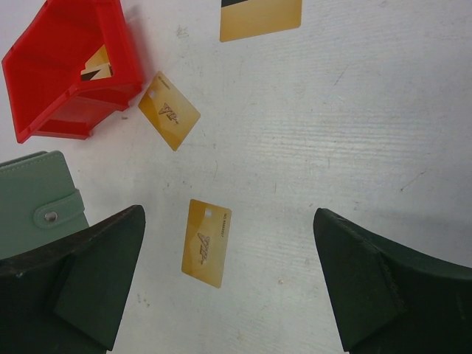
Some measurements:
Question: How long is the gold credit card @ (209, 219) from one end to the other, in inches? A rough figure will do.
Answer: close to 3 inches

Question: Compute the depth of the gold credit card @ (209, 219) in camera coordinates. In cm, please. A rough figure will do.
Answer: Estimated at 31 centimeters.

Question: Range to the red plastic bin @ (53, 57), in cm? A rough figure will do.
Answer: Close to 39 centimeters.

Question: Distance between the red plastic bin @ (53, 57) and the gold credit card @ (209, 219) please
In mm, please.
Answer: My estimate is 310 millimeters.

